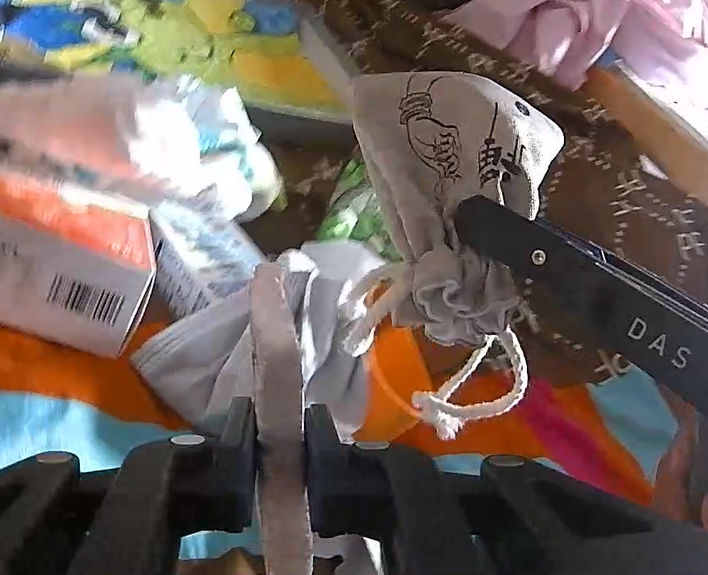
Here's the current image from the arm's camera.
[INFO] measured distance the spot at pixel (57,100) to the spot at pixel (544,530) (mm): 235
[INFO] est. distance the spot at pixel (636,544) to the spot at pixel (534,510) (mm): 18
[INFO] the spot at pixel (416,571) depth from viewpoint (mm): 65
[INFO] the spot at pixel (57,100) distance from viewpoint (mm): 223
